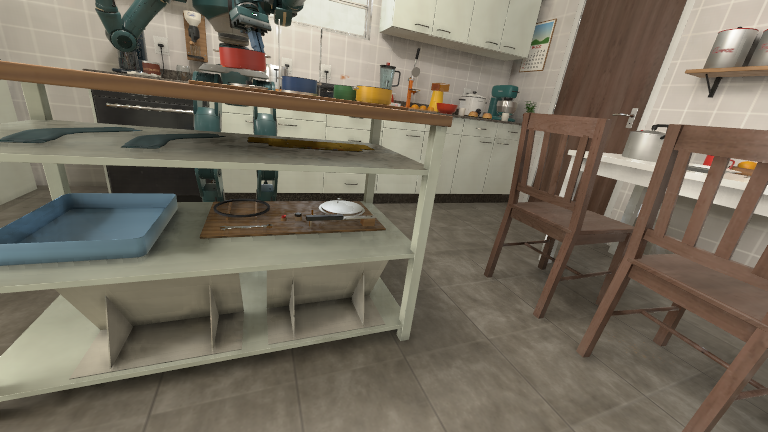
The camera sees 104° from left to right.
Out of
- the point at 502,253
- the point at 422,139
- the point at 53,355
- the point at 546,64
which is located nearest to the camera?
the point at 53,355

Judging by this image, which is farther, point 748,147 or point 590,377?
point 590,377

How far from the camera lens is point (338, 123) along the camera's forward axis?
2387 millimetres

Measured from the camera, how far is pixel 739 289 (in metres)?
0.948

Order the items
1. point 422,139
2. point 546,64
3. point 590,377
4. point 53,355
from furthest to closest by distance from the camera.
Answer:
point 546,64 > point 422,139 > point 590,377 > point 53,355

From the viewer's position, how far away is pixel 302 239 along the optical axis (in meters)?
1.068

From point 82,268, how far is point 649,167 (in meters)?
2.199

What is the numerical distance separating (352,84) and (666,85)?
2.436m

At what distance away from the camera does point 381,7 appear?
2712mm

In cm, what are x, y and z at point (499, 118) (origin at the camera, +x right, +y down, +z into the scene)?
(118.8, -100.3, 309.6)

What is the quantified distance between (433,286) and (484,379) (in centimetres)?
58.0

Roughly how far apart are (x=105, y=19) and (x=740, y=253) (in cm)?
343.0

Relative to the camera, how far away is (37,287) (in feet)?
2.282

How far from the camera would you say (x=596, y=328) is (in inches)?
46.77

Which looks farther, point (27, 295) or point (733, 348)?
point (733, 348)

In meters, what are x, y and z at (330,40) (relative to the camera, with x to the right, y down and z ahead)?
(-0.473, -1.553, 2.662)

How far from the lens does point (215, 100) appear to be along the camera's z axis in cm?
68.0

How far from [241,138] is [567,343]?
158.2 cm

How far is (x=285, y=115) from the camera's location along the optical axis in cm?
222.7

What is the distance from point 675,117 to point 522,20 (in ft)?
5.301

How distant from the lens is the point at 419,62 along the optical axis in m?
3.018

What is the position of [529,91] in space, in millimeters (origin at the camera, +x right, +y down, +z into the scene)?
(1551, -1327, 3207)

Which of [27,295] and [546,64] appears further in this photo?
[546,64]
